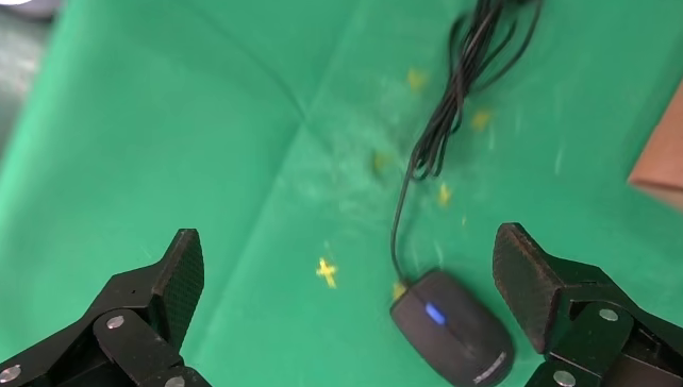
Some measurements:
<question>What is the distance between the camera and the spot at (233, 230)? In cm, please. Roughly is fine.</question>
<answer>Depth: 33 cm.</answer>
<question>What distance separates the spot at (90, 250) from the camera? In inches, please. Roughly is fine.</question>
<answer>12 in from the camera.</answer>
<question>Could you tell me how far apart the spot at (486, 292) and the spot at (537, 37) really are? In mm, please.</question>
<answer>Estimated: 186 mm.</answer>
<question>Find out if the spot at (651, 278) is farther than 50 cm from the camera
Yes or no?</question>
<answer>No</answer>
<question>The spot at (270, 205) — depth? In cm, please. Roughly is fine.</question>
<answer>Maybe 33 cm.</answer>
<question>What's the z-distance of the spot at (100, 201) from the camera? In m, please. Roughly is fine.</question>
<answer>That's 0.31 m.</answer>
